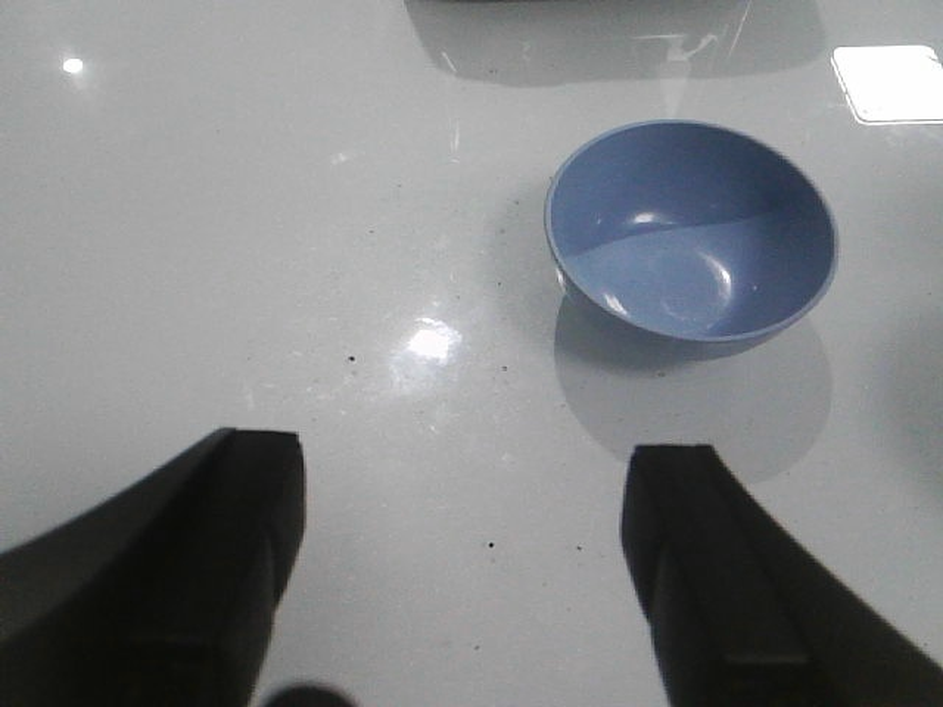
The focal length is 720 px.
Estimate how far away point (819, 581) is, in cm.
8.4
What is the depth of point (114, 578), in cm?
7.7
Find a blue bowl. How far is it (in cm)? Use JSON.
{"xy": [688, 234], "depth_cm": 39.7}
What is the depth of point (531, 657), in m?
0.291
